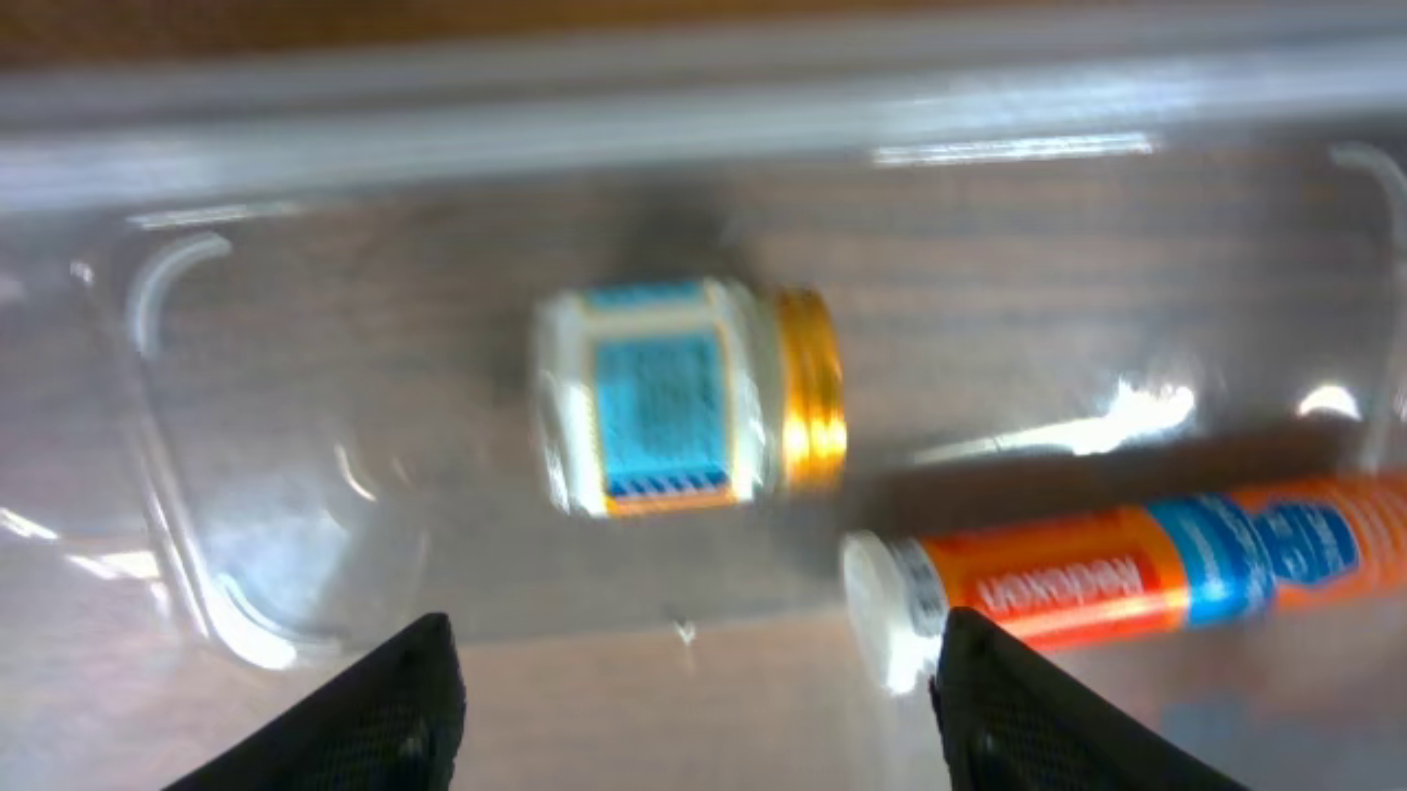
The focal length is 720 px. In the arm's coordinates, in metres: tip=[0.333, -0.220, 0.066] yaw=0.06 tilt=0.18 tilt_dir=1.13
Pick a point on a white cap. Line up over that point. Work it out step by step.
White cap: pixel (902, 651)
Spot straight below the gripper: (684, 514)
Error right in the image ≈ 0.048 m
Error up in the image ≈ -0.039 m
Image right, in the arm's axes = (cos(yaw), sin(yaw)) = (cos(0.06), sin(0.06)) = (0.998, 0.060)
Image up, in the arm's axes = (-sin(yaw), cos(yaw)) = (-0.060, 0.998)
Move = error right · image right + error up · image up = 0.048 · (0.998, 0.060) + (-0.039) · (-0.060, 0.998) = (0.050, -0.036) m
New position = tip + move = (0.333, -0.220) + (0.050, -0.036) = (0.383, -0.256) m
Length of the move = √(0.050² + (-0.036)²) = 0.062 m
Lined up before moving (within 0.02 m)? 0.062 ≥ 0.02, so no
